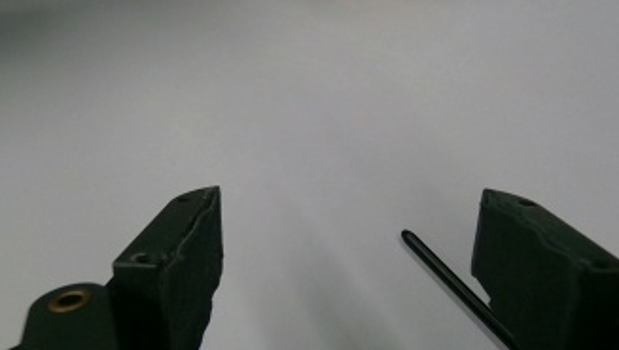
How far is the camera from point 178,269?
0.246 ft

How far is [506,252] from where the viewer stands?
0.088 metres

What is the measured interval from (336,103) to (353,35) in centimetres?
6.3

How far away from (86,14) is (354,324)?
30.7cm

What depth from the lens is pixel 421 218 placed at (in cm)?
19.0

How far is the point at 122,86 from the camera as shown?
0.867 ft

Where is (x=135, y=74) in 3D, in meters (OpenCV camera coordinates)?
(-0.114, -0.066, 0.270)

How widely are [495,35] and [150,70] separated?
0.727 ft

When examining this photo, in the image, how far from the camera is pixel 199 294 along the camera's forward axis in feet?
0.278

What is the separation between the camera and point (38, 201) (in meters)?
0.217

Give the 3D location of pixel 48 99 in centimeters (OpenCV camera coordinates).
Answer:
(-16.9, -4.9, 26.4)

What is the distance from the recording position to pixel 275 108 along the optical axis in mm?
239

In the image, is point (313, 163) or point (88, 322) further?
point (313, 163)

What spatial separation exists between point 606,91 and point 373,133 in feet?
0.422

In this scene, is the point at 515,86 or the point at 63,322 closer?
the point at 63,322

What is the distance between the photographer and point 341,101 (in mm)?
237

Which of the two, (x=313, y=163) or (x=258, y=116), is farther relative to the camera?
(x=258, y=116)

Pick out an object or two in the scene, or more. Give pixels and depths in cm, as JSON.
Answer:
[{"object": "thin black stick", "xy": [464, 297], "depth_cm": 16.6}]
